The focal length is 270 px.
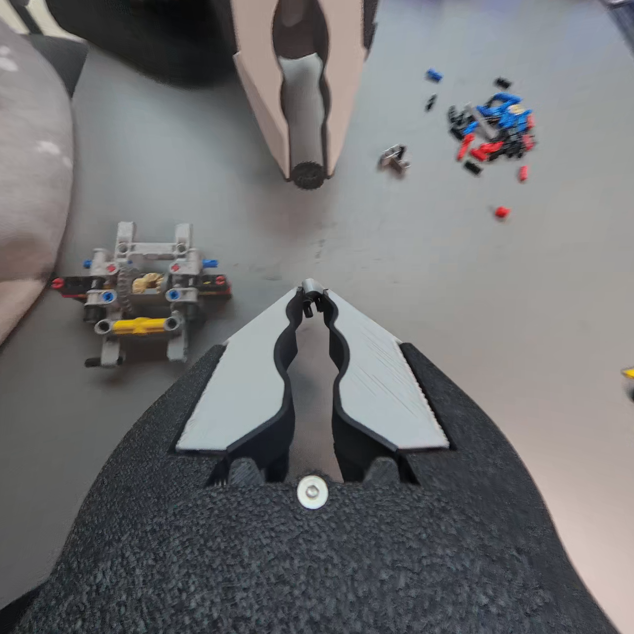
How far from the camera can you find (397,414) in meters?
0.071

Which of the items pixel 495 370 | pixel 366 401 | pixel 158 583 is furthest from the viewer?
pixel 495 370

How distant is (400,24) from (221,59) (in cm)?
20.5

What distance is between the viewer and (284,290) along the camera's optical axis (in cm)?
18.2

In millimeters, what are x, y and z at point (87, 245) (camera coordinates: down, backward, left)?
(-47, -177, 150)

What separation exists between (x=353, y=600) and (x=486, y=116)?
35.2 cm

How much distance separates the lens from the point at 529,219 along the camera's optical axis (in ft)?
0.737

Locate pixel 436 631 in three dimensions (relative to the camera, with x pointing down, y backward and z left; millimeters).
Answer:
(43, -37, -16)

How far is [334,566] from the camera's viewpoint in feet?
0.139

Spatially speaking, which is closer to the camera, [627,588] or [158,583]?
[158,583]

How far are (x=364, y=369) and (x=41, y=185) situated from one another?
210 mm

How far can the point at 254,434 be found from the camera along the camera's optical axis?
66 mm

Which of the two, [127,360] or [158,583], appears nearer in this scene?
[158,583]

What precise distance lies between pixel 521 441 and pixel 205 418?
0.622 ft

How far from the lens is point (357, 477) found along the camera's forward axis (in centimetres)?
15.0

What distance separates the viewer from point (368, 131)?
238 mm

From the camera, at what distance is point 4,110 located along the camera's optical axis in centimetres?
16.0

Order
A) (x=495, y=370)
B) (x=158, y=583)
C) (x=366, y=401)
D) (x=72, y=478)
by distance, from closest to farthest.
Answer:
(x=158, y=583), (x=366, y=401), (x=72, y=478), (x=495, y=370)

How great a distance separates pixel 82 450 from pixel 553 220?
365 millimetres

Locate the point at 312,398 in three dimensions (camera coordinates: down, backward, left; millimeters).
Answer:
(49, -162, 2)

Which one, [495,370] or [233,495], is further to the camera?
[495,370]

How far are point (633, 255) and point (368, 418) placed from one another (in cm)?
30.1

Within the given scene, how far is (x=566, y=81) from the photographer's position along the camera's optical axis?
0.958ft
